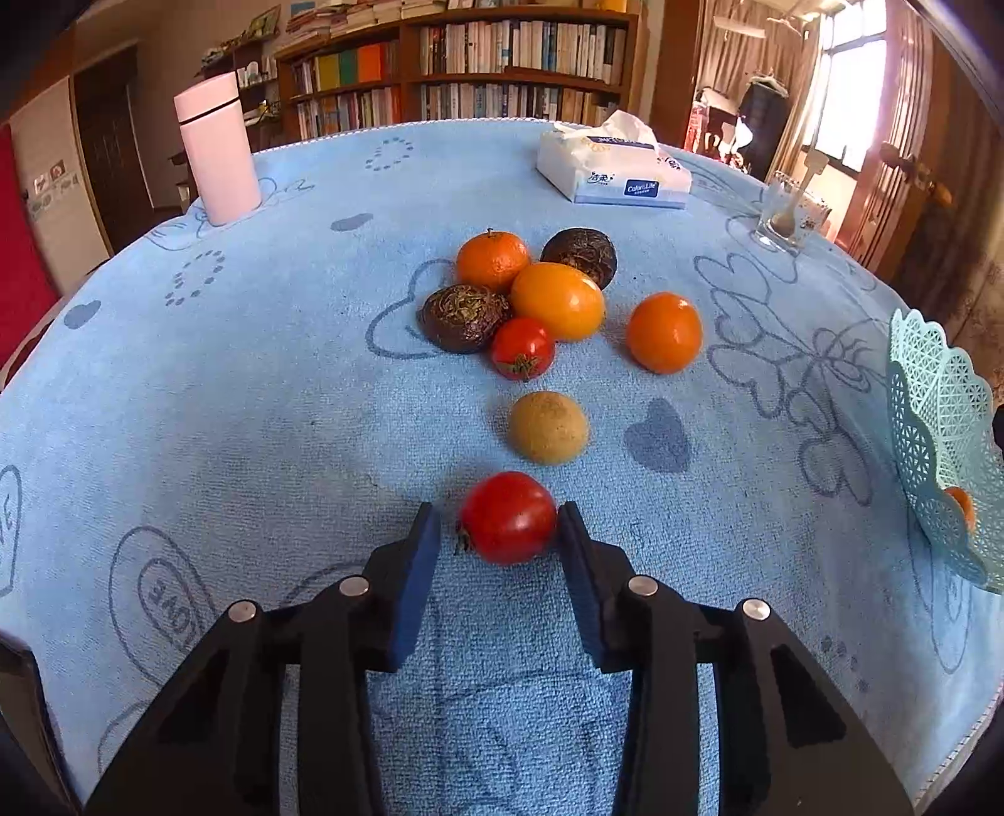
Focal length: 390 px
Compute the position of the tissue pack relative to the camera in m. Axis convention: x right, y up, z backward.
(0.094, 0.201, -0.259)
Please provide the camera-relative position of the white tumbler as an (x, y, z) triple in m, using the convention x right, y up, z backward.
(-0.259, 0.242, -0.221)
